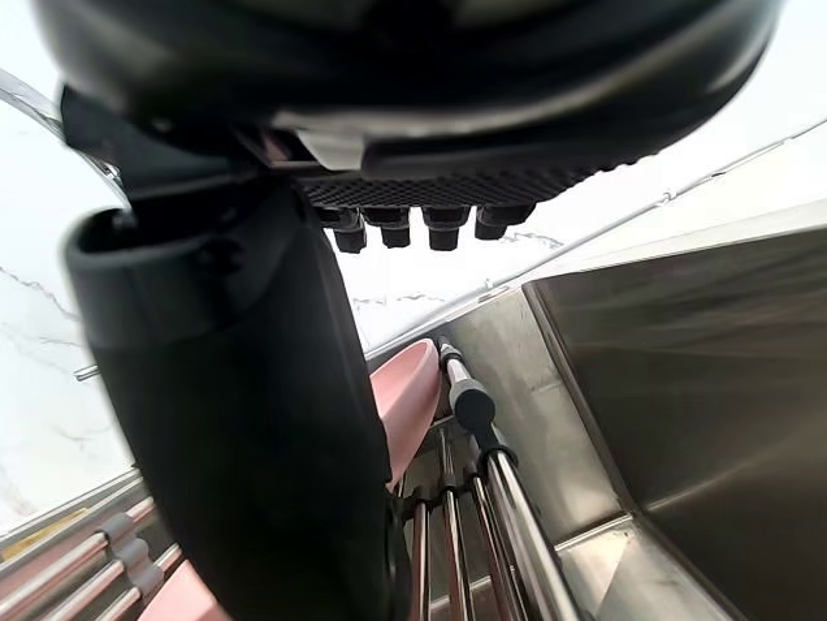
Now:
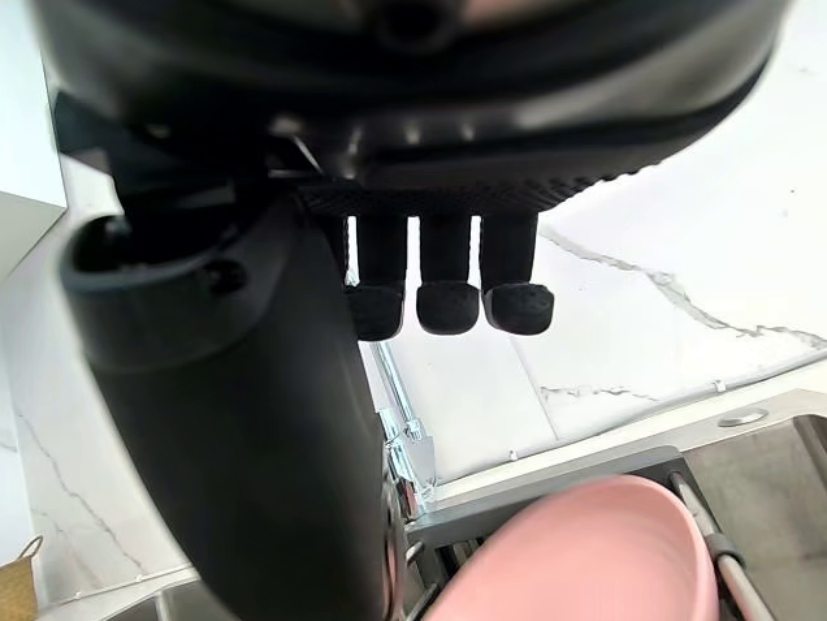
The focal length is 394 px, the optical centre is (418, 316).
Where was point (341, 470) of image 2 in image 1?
on the gripper
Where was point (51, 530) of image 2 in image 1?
out of view
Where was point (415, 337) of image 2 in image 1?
hidden
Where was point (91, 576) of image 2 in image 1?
out of view
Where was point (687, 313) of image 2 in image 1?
hidden
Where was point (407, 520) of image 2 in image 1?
hidden
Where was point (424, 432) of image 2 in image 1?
hidden
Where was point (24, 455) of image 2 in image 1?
out of view
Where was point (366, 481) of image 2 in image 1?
on the gripper
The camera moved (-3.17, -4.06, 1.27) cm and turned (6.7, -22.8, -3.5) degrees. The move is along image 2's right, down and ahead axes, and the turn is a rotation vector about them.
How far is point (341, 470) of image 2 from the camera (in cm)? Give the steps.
In image 1: it moves with the camera, so can't triangulate
Depth by eye ≈ 6.3 cm
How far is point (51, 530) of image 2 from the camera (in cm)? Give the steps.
In image 1: out of view, so can't triangulate
Depth by eye ≈ 79.3 cm
